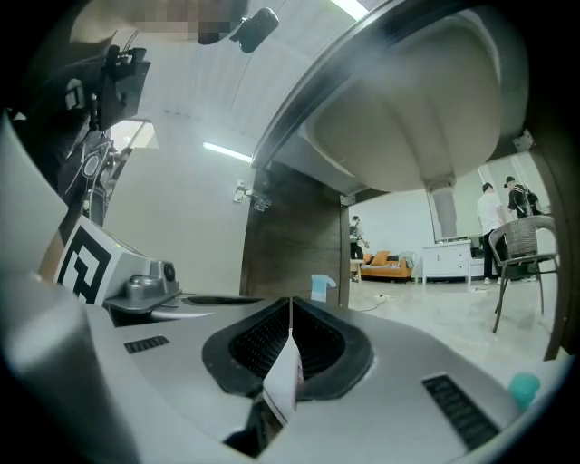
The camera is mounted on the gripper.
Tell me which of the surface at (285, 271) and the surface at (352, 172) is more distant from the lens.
the surface at (285, 271)
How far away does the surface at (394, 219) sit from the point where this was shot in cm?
315.7 centimeters
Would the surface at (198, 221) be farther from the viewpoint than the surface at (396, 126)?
yes
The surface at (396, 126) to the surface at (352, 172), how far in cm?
17.4 centimeters
